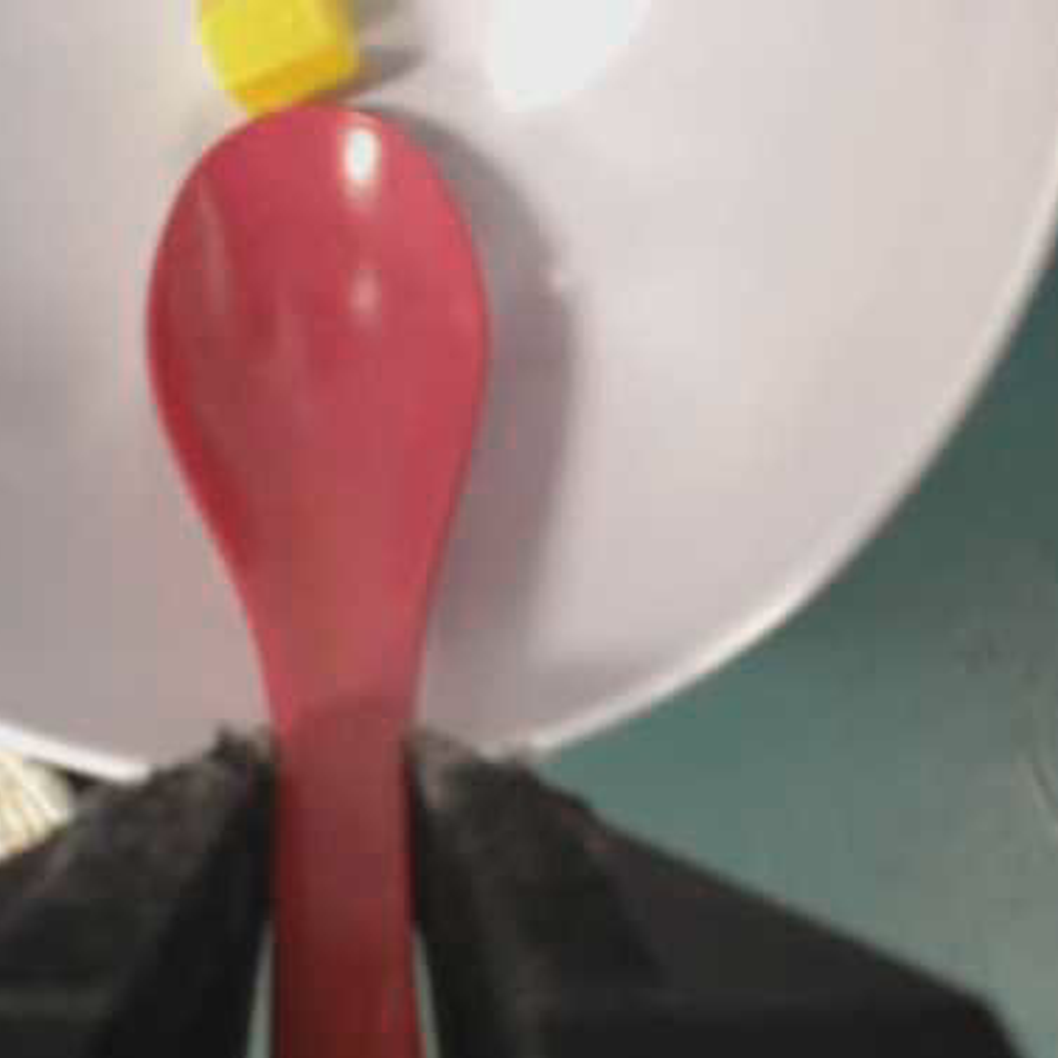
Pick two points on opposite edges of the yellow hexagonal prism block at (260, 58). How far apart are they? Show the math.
True size ≈ 1.7 cm
Opposite edges: (206, 58), (360, 58)
Size in pixels = 360 - 206 = 154 px
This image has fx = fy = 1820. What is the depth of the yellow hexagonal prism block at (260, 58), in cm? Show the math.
Depth = focal length · true size / size in pixels = 1820 · 1.7 / 154 = 20.1 cm
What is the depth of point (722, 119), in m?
0.191
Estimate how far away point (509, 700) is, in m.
0.178
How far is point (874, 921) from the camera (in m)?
0.246
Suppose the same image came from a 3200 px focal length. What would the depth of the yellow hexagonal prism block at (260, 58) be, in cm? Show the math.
Depth = focal length · true size / size in pixels = 3200 · 1.7 / 154 = 35.3 cm
